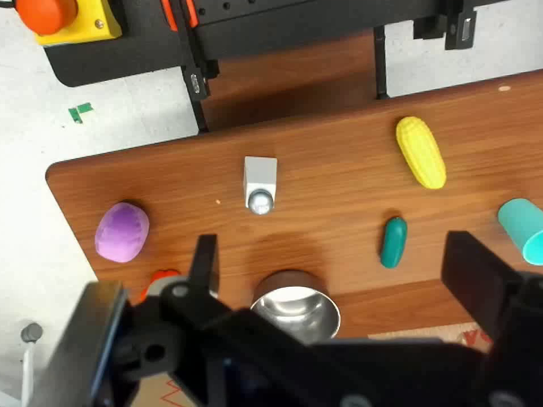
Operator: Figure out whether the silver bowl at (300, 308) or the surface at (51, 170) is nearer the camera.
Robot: surface at (51, 170)
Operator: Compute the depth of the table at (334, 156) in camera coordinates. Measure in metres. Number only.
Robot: 0.461
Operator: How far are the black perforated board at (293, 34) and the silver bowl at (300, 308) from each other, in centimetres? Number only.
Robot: 36.2
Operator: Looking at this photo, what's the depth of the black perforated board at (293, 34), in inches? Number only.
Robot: 16.4
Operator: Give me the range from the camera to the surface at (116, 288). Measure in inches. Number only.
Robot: 4.3
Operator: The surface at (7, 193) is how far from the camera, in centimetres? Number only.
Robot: 133.4
